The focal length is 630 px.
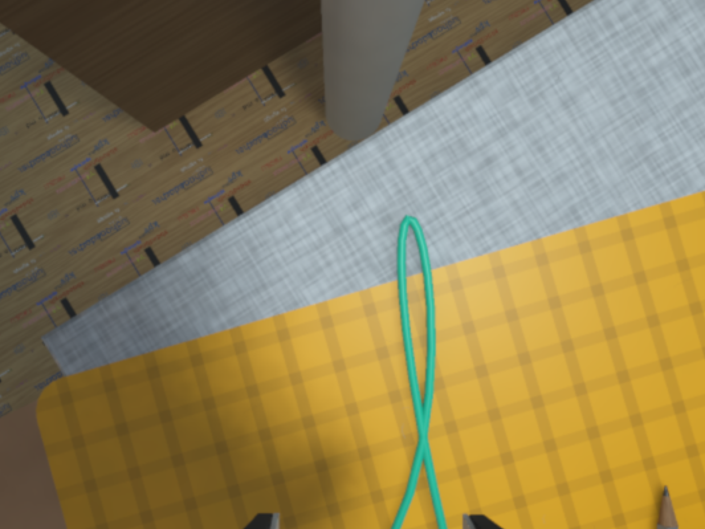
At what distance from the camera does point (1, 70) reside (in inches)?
38.58

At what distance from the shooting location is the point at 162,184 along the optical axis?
990 millimetres

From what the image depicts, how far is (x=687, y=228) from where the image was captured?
27.9 centimetres

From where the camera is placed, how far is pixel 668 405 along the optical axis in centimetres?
27.9

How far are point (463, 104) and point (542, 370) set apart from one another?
12.0 cm

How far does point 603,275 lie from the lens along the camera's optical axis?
27.7cm

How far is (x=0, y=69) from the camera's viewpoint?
0.980 m

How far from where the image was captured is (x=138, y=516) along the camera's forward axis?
0.891 ft

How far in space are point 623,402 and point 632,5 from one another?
17.2cm

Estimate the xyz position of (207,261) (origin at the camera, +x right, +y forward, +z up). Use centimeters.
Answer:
(-6.3, 27.2, 0.1)

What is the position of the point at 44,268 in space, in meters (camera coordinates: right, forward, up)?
(-0.484, 0.985, -0.006)

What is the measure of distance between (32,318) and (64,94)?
35.6 centimetres

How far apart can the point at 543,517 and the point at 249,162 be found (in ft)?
2.638

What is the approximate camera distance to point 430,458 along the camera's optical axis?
0.892 ft

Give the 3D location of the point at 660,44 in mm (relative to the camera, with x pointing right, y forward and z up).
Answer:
(134, 278, 96)

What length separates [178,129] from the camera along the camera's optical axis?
3.249 feet
